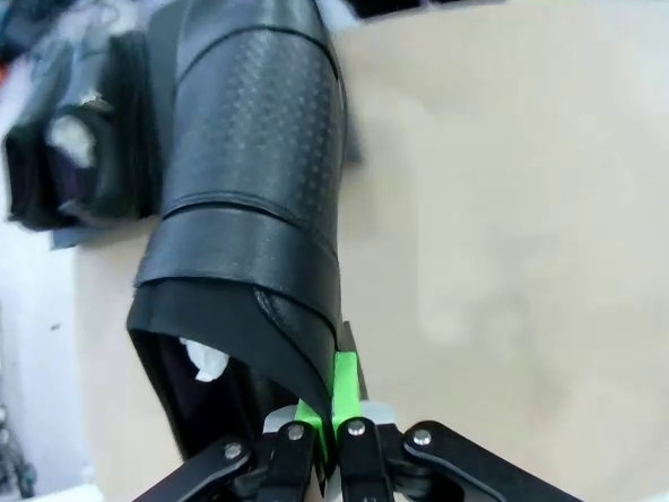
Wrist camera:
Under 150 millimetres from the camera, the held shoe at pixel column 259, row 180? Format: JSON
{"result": true}

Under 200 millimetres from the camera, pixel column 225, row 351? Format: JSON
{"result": true}

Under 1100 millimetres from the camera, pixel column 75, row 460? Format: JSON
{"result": false}

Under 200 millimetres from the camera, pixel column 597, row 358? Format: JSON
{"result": false}

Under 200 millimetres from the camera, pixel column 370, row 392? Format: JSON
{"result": false}

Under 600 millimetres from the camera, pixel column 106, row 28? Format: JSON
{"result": true}

